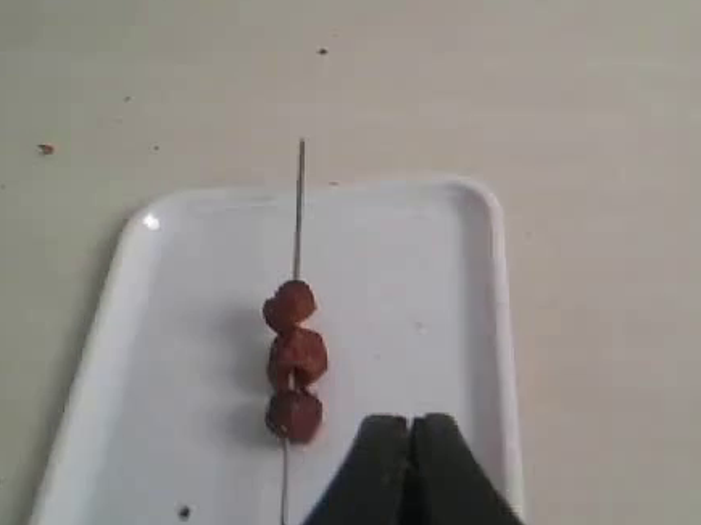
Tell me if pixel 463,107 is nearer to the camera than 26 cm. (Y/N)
N.

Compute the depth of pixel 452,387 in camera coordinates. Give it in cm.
34.2 cm.

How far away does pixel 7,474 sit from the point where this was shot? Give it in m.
0.359 m.

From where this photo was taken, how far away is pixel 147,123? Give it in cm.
48.4 cm.

